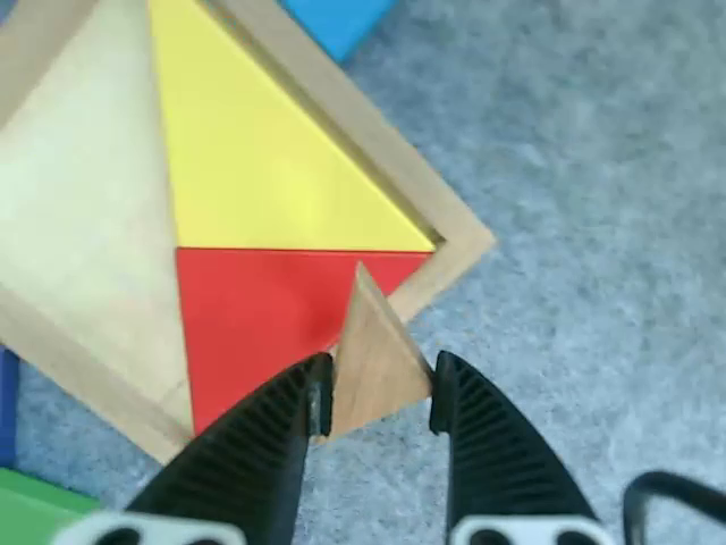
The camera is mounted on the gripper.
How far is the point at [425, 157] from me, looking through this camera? That's 13.8 cm.
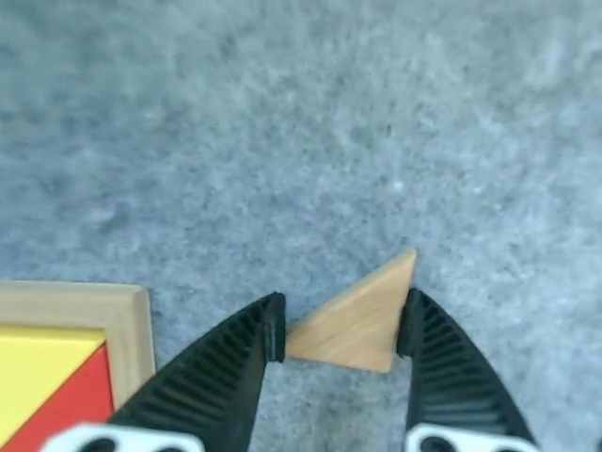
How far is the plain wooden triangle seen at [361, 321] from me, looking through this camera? That's 11.4 cm.
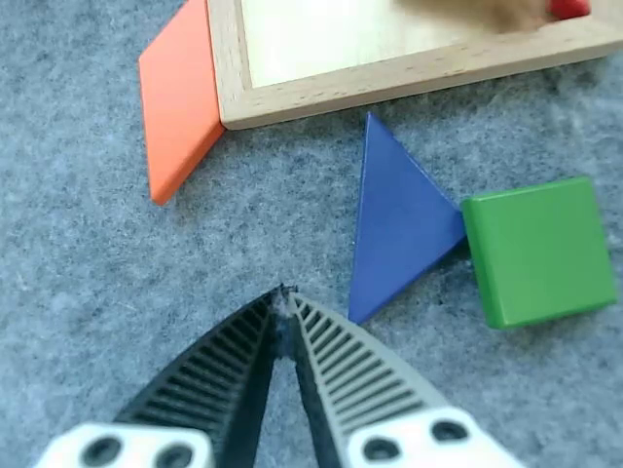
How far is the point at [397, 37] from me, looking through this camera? That's 13.8 cm.
